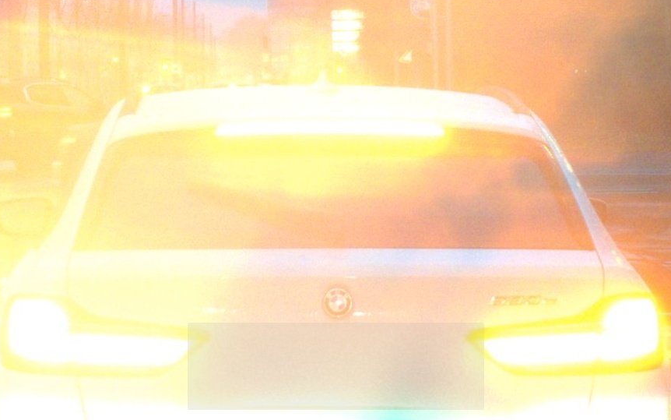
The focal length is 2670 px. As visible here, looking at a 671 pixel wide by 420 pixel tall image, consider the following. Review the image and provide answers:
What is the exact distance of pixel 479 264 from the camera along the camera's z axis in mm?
6267

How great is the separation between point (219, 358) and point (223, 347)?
0.09 ft

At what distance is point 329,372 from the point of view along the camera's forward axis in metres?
6.23

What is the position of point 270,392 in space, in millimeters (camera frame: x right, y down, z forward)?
(-151, 420, 6213)

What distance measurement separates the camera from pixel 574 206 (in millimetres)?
6195

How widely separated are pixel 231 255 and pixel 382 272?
14.0 inches

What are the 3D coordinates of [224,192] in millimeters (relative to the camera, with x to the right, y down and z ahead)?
(-260, -39, 6240)

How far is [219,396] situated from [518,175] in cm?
86

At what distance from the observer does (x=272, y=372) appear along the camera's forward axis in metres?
6.21

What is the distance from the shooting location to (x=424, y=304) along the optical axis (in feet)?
20.4

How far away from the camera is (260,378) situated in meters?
6.22

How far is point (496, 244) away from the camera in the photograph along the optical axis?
20.5 feet

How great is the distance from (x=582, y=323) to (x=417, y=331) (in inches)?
15.4

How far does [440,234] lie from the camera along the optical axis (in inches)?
247

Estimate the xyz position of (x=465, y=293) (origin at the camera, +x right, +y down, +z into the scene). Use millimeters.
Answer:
(303, 193, 6225)

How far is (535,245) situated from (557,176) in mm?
168

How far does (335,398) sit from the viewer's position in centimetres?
621

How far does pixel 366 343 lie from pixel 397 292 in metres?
0.14
